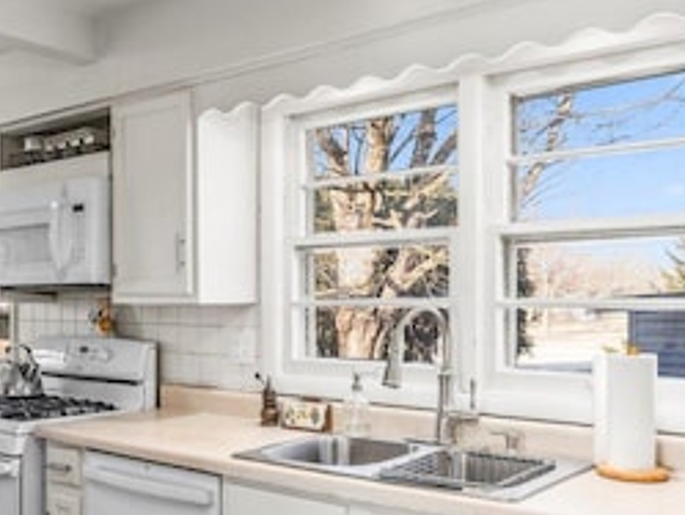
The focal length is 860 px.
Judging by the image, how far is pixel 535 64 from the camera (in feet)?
8.39

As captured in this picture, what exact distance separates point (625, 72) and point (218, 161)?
1.45 m

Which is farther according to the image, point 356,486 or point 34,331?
point 34,331

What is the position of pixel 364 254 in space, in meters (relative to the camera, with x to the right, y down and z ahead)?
(0.06, -0.01, 3.12)

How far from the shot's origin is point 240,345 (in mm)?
3285

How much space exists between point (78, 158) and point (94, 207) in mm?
322

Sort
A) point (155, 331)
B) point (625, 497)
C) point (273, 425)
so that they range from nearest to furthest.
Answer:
point (625, 497)
point (273, 425)
point (155, 331)

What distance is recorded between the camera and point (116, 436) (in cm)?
276

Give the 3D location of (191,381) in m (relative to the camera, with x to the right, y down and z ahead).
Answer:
(-0.63, 0.51, 3.44)

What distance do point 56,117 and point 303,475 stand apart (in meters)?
2.27

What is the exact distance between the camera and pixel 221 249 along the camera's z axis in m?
3.19

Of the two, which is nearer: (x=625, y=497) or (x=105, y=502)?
(x=625, y=497)

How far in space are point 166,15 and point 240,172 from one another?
67cm

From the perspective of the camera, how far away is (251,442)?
271 cm

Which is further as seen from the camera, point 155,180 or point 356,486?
point 155,180

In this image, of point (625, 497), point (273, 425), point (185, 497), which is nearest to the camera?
point (625, 497)

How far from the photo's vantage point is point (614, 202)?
2.58 meters

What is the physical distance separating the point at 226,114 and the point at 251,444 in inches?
48.1

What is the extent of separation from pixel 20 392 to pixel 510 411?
2.20m

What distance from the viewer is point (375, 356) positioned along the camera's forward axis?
10.0ft

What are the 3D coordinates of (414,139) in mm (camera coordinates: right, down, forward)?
(229, -402, 3003)

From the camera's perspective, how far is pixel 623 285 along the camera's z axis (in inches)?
101

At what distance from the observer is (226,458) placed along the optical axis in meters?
2.43
